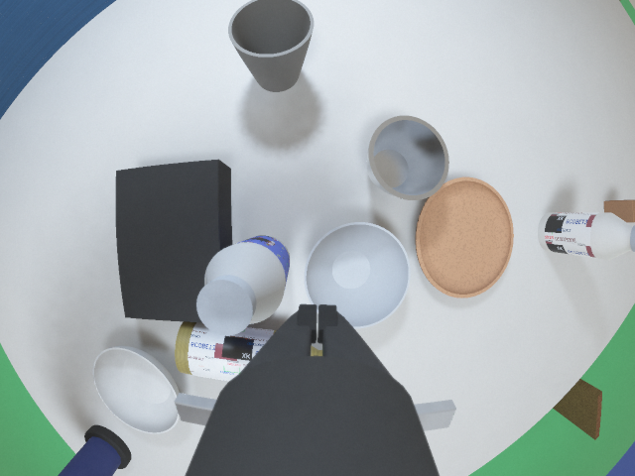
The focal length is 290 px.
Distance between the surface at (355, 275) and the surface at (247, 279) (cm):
17.9 centimeters
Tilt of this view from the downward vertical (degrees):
5°
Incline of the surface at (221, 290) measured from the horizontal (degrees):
0°
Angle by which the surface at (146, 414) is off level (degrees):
47°
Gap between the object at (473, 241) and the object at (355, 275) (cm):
2.8 centimeters
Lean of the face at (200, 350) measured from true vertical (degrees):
66°
